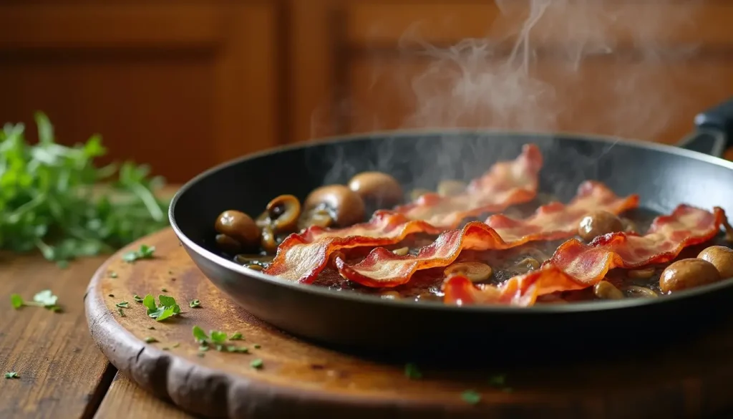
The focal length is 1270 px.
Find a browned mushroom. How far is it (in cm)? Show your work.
Location: (336, 205)
Edges: (306, 199), (363, 210)
Size in the image = sqrt((363 - 306)^2 + (210 - 199)^2) = 58 px
Actual size ≈ 3.0 cm
Depth = focal length * actual size / size in the image = 1270 * 3.0 / 58 = 65.7 cm
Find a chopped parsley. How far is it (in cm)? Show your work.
Location: (36, 301)
Edges: (10, 301), (58, 300)
Size in the image = sqrt((58 - 10)^2 + (301 - 300)^2) = 48 px
Actual size ≈ 2.3 cm
Depth = focal length * actual size / size in the image = 1270 * 2.3 / 48 = 60.9 cm
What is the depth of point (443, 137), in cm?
72.1
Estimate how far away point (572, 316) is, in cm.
46.1
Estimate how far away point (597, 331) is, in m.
0.471
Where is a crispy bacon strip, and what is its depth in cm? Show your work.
Location: (487, 238)
Edges: (344, 277), (637, 196)
Size in the image = sqrt((637 - 344)^2 + (277 - 196)^2) = 304 px
Actual size ≈ 13.6 cm
Depth = focal length * actual size / size in the image = 1270 * 13.6 / 304 = 56.8 cm
